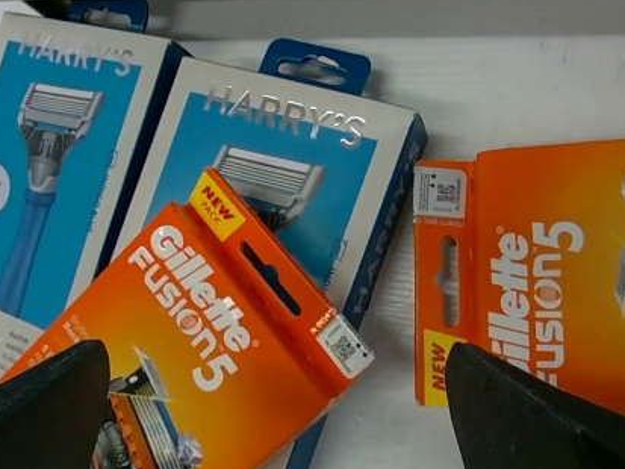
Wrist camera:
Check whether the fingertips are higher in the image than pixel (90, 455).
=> Yes.
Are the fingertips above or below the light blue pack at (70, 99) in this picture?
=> In the picture, the fingertips are below the light blue pack at (70, 99).
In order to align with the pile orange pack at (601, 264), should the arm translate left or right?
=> Looks like right.
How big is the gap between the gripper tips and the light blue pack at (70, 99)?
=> About 204 millimeters straight-line.
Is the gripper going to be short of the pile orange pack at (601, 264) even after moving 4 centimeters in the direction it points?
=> yes
